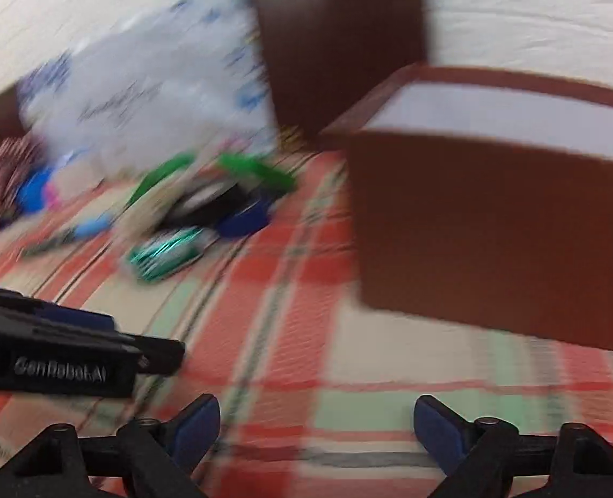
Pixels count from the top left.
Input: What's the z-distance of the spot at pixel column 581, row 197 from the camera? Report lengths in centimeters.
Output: About 12.8 centimeters from the camera.
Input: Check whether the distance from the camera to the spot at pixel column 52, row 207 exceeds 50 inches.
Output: no
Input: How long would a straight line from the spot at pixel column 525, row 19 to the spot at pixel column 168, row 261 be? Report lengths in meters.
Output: About 0.486 meters.
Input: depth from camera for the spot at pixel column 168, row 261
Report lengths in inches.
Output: About 10.5 inches.
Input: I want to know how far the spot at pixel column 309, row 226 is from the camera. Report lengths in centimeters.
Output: It's roughly 29.5 centimeters from the lens.
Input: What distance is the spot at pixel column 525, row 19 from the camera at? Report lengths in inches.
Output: The depth is 15.1 inches.
